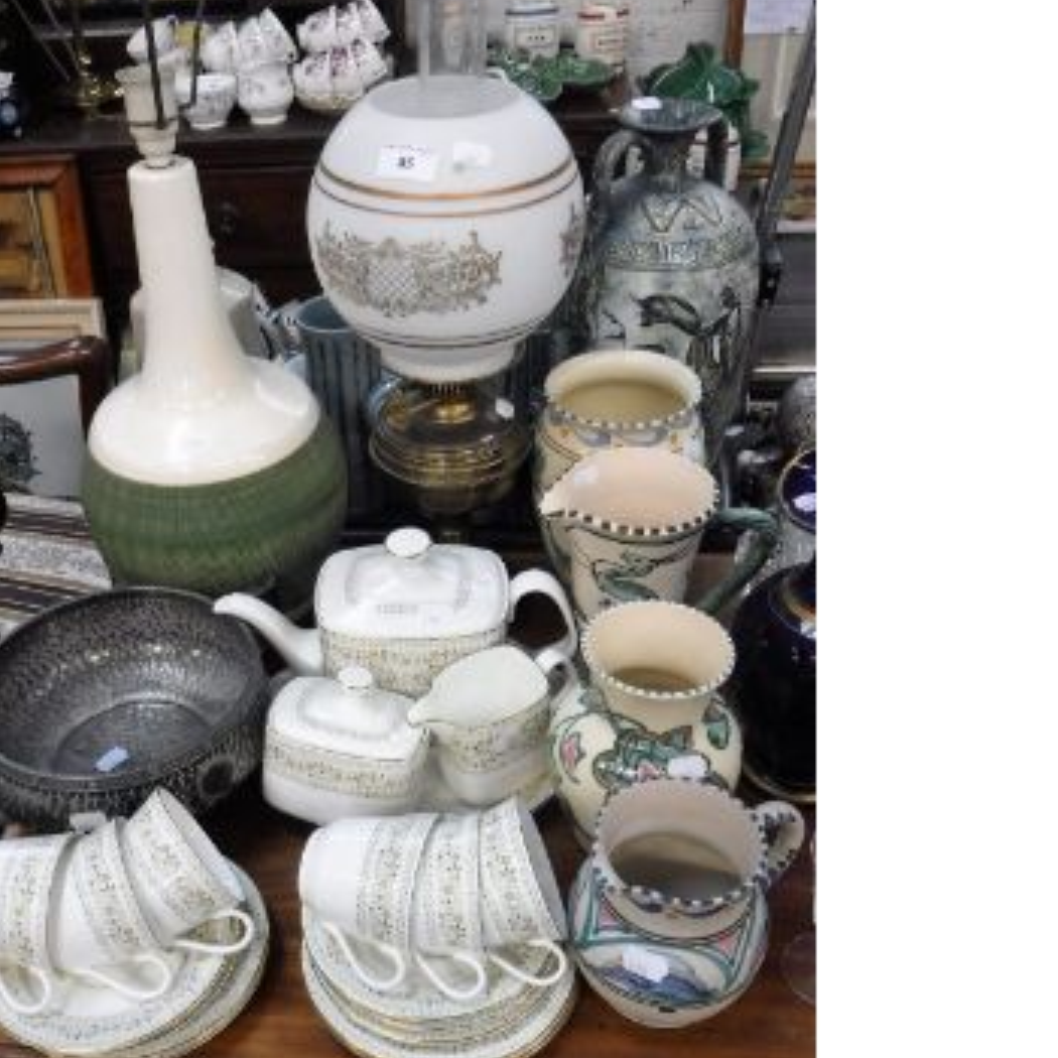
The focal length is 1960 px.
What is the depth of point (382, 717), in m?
1.188
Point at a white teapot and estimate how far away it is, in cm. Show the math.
Pixel: (403, 612)
Edges: (219, 612), (563, 593)
Span in pixels = sqrt((563 - 219)^2 + (612 - 593)^2) = 345 px
True span: about 21.6 cm
Depth = focal length * true span / span in pixels = 1960 * 21.6 / 345 = 122.7 cm
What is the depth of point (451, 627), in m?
1.214
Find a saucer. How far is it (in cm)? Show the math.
Pixel: (116, 1014)
Edges: (10, 1035), (261, 962)
Span in pixels = sqrt((261 - 10)^2 + (1035 - 962)^2) = 261 px
True span: about 14.8 cm
Depth = focal length * true span / span in pixels = 1960 * 14.8 / 261 = 111.1 cm
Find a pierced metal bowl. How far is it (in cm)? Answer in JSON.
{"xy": [113, 708], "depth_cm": 132.3}
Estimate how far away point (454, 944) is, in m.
1.084
